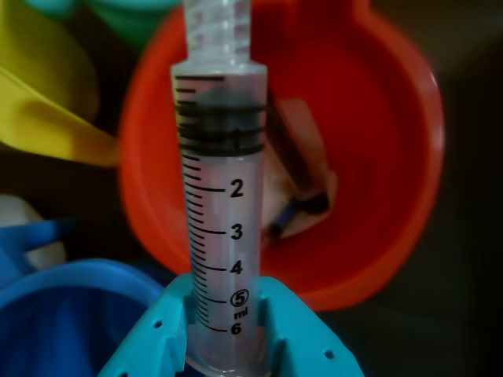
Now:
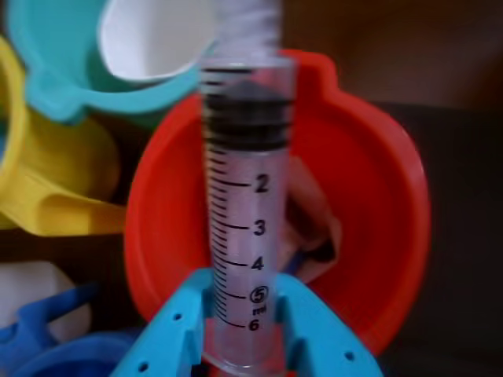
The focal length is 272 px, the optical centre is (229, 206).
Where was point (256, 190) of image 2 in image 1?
moved
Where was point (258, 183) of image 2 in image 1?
moved
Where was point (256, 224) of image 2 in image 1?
moved
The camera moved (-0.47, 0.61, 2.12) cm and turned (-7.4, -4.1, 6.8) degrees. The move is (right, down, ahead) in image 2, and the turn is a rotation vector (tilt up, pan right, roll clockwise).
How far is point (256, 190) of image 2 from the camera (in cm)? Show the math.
Match in image 1: it moved, so can't triangulate
Estimated depth: about 8.9 cm
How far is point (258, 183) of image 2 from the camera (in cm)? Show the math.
Match in image 1: it moved, so can't triangulate
Estimated depth: about 8.8 cm
